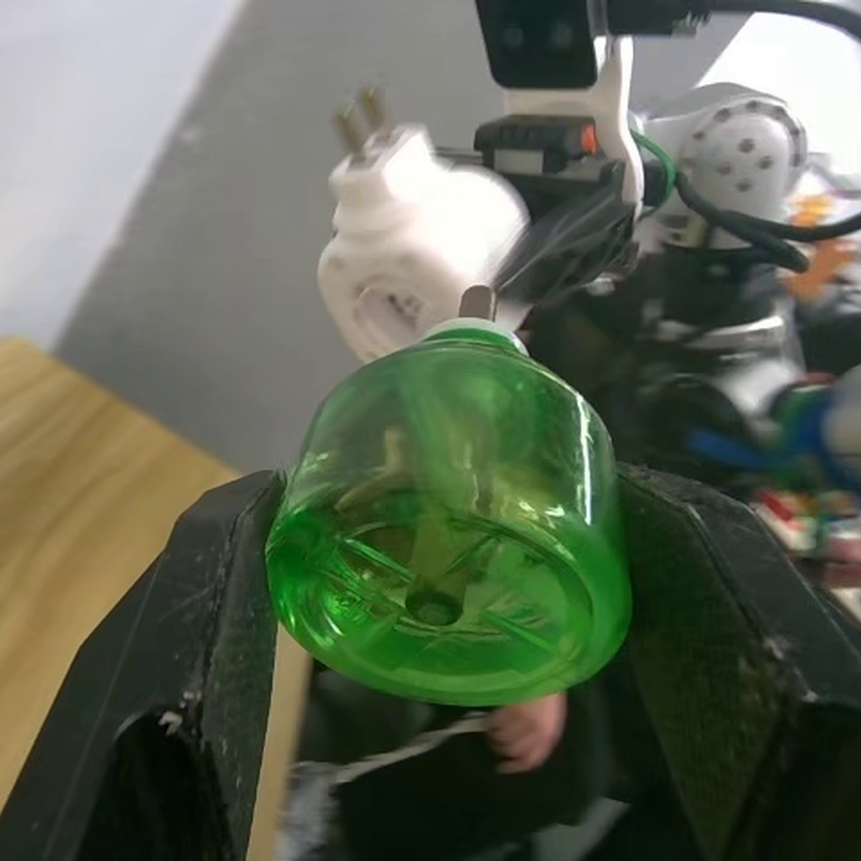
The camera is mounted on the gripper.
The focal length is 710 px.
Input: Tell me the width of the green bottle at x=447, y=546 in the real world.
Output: Looks like 4.1 centimeters.
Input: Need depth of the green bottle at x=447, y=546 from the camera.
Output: It's about 7.7 centimeters away.
